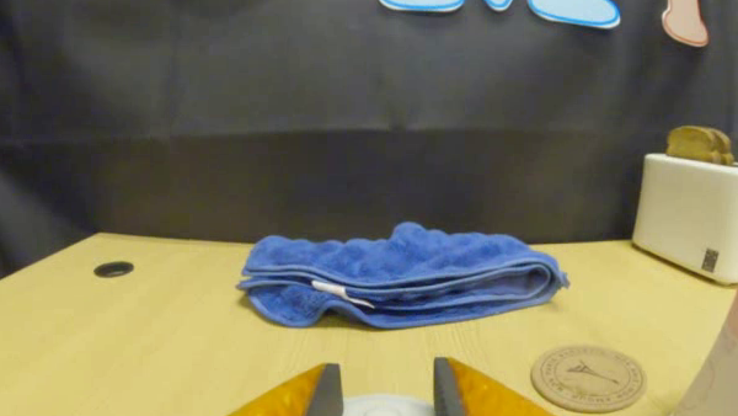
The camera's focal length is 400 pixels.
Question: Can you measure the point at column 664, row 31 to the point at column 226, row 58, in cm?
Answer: Just about 68.3 cm.

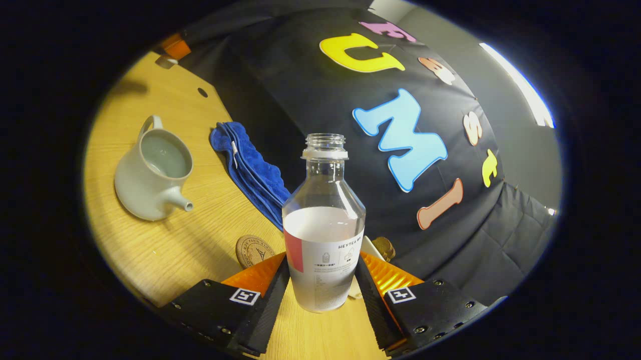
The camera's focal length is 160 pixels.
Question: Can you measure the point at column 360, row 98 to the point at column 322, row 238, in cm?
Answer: Just about 55.7 cm.

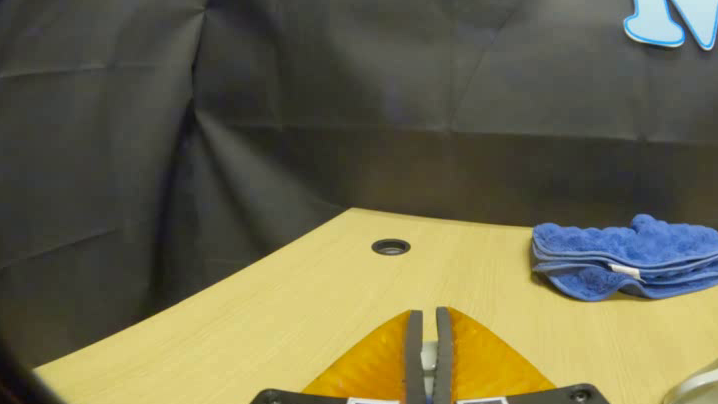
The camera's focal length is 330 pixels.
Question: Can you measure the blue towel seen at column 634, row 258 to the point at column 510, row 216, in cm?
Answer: Just about 24.9 cm.

